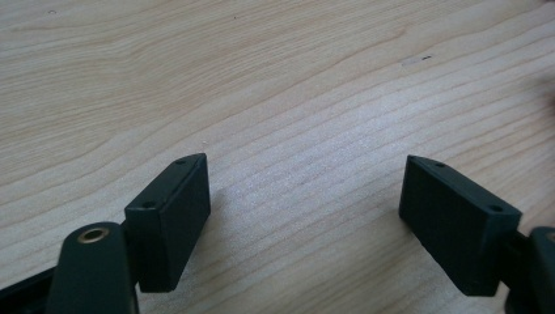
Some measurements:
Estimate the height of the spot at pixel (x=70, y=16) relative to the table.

It's 0.0 in up.

